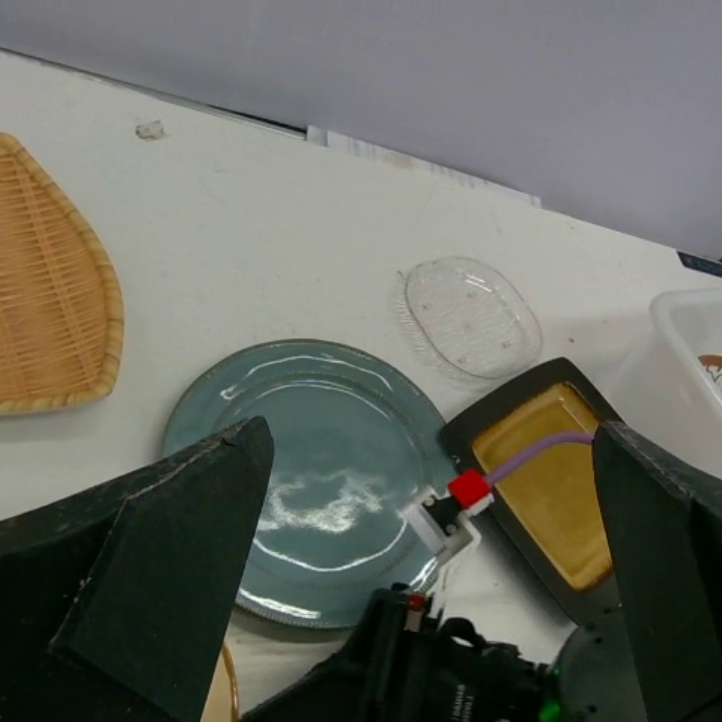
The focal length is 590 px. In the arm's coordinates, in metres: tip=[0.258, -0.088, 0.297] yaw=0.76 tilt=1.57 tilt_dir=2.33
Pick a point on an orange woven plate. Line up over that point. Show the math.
Orange woven plate: pixel (51, 309)
Where the gripper would land: (223, 662)
Error right in the picture: about -0.163 m
Error up in the picture: about 0.192 m
Picture right, in the arm's axes = (cos(yaw), sin(yaw)) = (cos(0.76), sin(0.76)) = (0.725, 0.689)
Picture up, in the arm's axes = (-sin(yaw), cos(yaw)) = (-0.689, 0.725)
Move = error right * picture right + error up * picture up = -0.163 * (0.725, 0.689) + 0.192 * (-0.689, 0.725) = (-0.250, 0.027) m
New position = tip + move = (0.258, -0.088) + (-0.250, 0.027) = (0.008, -0.061) m
Length of the move = sqrt((-0.250)^2 + 0.027^2) = 0.251 m
Lined up to begin with (within 0.02 m)? 0.251 >= 0.02, so no
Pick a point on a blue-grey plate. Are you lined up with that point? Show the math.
Blue-grey plate: pixel (352, 424)
Where the gripper would land: (223, 662)
Error right in the picture: about 0.056 m
Error up in the picture: about 0.178 m
Picture right, in the arm's axes = (cos(yaw), sin(yaw)) = (cos(0.76), sin(0.76)) = (0.725, 0.689)
Picture up, in the arm's axes = (-sin(yaw), cos(yaw)) = (-0.689, 0.725)
Move = error right * picture right + error up * picture up = 0.056 * (0.725, 0.689) + 0.178 * (-0.689, 0.725) = (-0.082, 0.168) m
New position = tip + move = (0.258, -0.088) + (-0.082, 0.168) = (0.176, 0.080) m
Length of the move = sqrt((-0.082)^2 + 0.168^2) = 0.187 m
Lined up (within 0.02 m)? 0.187 >= 0.02, so no
